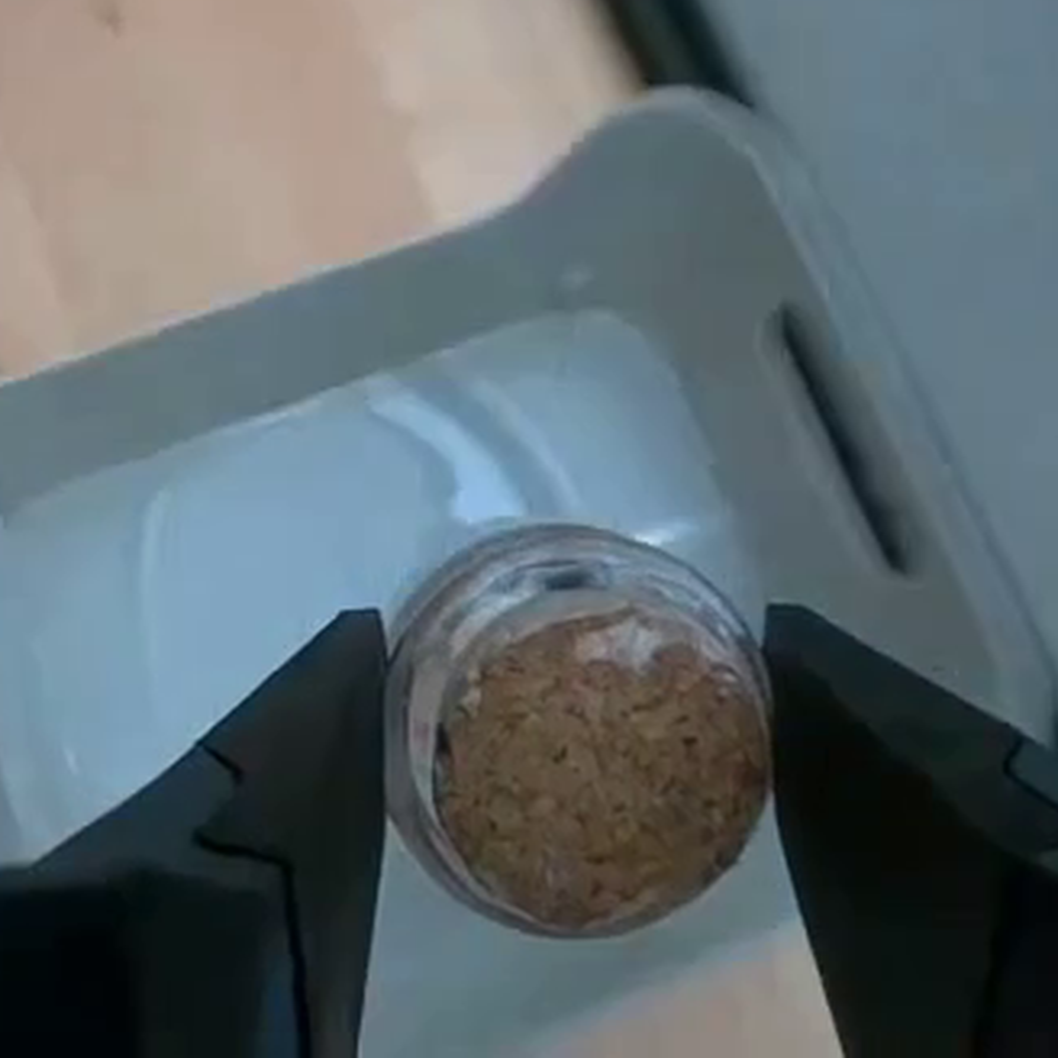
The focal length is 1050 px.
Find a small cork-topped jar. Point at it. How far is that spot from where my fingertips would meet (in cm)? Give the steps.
Where the fingertips would meet: at (573, 658), depth ≈ 10.9 cm
Small cork-topped jar: at (578, 688), depth ≈ 9.3 cm
Ahead = object depth - fingertip depth = 9.3 - 10.9 = -1.6 cm
Right of the fingertips ≈ -0.1 cm
Down from the fingertips ≈ 0.0 cm
Distance = √(ahead² + right² + down²) = √((-1.6)² + (-0.1)² + 0.0²) = 1.6 cm
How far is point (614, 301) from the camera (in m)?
0.26
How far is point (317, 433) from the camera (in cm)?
25.1
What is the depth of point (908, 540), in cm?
18.5
